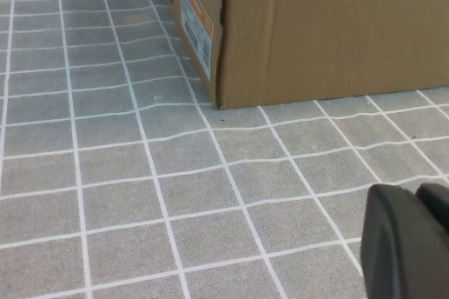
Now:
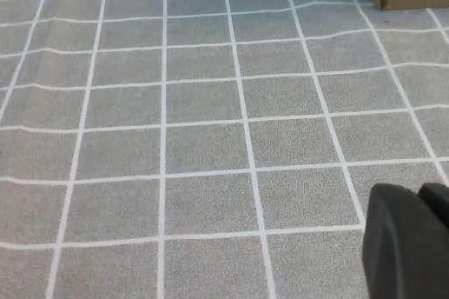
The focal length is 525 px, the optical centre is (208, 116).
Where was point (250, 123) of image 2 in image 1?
[88, 236]
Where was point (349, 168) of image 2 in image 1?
[186, 274]
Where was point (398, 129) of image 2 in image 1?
[232, 229]
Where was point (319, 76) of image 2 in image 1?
[160, 179]
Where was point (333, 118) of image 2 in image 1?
[172, 222]
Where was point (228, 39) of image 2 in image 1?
[70, 146]
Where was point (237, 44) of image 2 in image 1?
[79, 151]
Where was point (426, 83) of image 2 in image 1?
[257, 180]
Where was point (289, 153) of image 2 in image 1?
[127, 265]
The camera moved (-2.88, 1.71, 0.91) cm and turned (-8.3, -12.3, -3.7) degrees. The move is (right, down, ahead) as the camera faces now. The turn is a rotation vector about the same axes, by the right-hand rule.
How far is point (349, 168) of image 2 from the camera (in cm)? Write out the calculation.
Same point in image 1: (186, 274)
Lens distortion: small
With the camera's turn undone = (186, 274) rotated by (8.3, 12.3, 3.7) degrees = (291, 197)
Shift in x = 291 - 349 = -58 px
Pixels from centre = 291 - 208 = 83 px
Depth = (focal length * move right - pixels from centre * move ahead) / shift = (525 * (-2.88) - 83 * 0.91) / (-58) = (-1512 - 75.53) / (-58) = -1587.53 / (-58) = 27.4 cm
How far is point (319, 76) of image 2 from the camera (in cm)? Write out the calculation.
Same point in image 1: (160, 179)
Lens distortion: small
With the camera's turn undone = (160, 179) rotated by (8.3, 12.3, 3.7) degrees = (272, 103)
Shift in x = 272 - 319 = -47 px
Pixels from centre = 272 - 208 = 64 px
Depth = (focal length * move right - pixels from centre * move ahead) / shift = (525 * (-2.88) - 64 * 0.91) / (-47) = (-1512 - 58.24) / (-47) = -1570.24 / (-47) = 33.4 cm
